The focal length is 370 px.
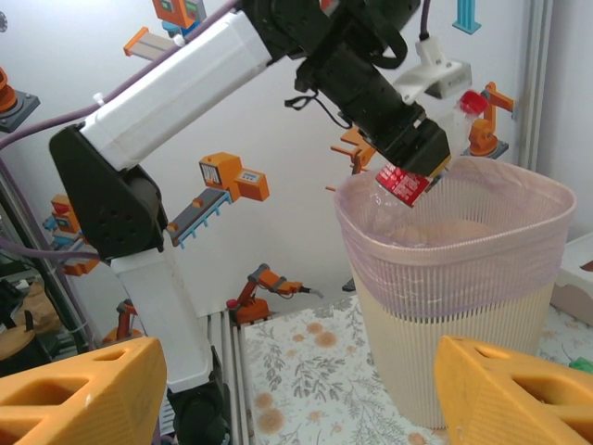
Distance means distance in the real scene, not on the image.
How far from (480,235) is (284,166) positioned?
0.373m

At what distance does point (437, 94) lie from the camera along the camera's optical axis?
0.395 metres

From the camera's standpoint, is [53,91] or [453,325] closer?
[453,325]

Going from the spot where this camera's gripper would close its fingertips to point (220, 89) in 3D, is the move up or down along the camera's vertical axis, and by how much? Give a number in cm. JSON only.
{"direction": "up", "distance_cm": 15.6}

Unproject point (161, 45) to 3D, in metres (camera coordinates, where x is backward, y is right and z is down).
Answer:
(-0.603, -0.226, -0.292)

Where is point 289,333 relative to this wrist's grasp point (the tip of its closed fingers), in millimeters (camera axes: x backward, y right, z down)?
(-626, -16, 186)

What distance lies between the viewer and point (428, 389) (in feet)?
1.503

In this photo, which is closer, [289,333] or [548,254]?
[548,254]

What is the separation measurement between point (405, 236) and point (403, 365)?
200 mm

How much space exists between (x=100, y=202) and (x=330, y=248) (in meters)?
0.551

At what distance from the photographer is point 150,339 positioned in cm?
8.9

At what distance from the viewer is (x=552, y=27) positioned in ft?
2.395

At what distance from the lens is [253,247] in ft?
2.569

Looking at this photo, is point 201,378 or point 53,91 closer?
point 201,378

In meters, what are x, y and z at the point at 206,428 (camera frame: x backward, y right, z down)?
(-0.468, -0.118, 0.267)

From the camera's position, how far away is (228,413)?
523 mm

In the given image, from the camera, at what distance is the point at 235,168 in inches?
27.87

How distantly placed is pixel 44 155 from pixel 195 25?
34.5 centimetres

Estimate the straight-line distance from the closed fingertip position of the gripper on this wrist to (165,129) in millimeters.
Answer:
302

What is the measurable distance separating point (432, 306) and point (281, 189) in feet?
1.413

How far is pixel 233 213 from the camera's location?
743 mm

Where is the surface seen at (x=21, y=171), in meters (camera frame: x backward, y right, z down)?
(-0.634, -0.483, -0.087)

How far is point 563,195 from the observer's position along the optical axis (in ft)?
1.362

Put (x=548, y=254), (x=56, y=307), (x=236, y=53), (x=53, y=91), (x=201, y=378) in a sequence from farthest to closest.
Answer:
(x=56, y=307)
(x=53, y=91)
(x=201, y=378)
(x=548, y=254)
(x=236, y=53)

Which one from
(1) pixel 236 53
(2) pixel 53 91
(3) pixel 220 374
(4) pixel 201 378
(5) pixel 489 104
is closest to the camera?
(1) pixel 236 53

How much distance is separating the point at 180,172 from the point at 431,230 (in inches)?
18.21

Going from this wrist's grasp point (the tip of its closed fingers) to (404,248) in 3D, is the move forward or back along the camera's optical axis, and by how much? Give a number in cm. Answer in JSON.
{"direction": "forward", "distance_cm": 26.5}
